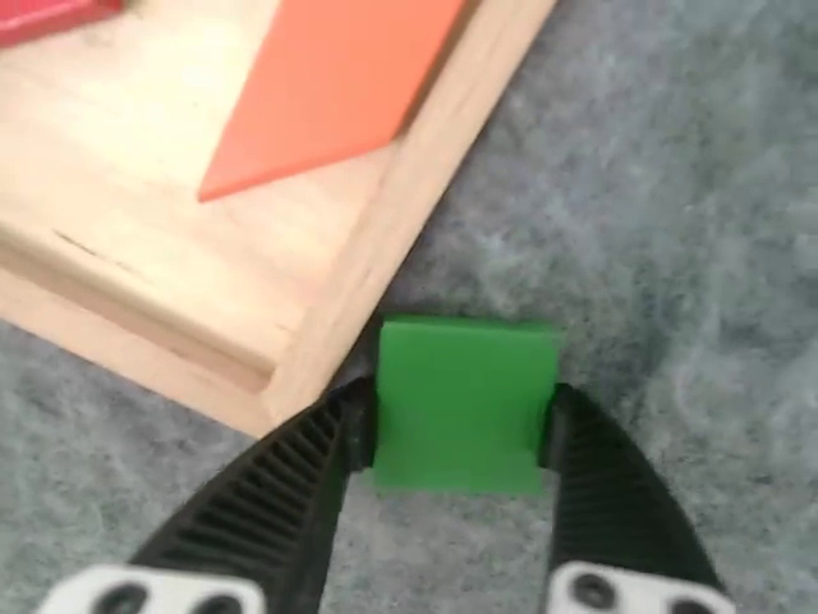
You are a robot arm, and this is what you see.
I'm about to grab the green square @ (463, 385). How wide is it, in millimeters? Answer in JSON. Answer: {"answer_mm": 35}
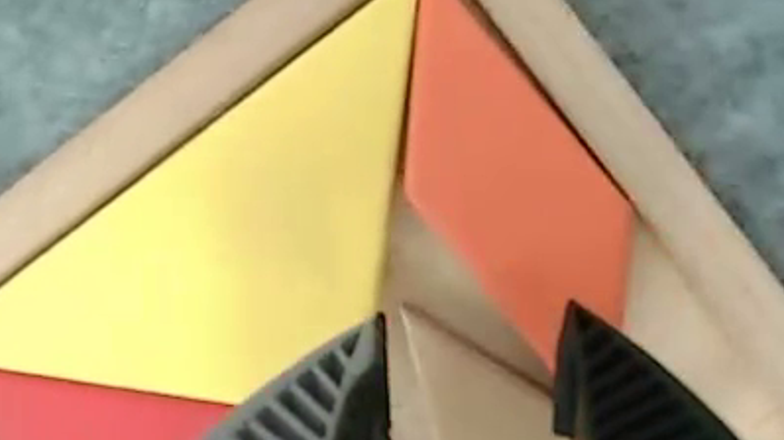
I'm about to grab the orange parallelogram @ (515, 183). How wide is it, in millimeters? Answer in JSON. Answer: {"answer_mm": 24}
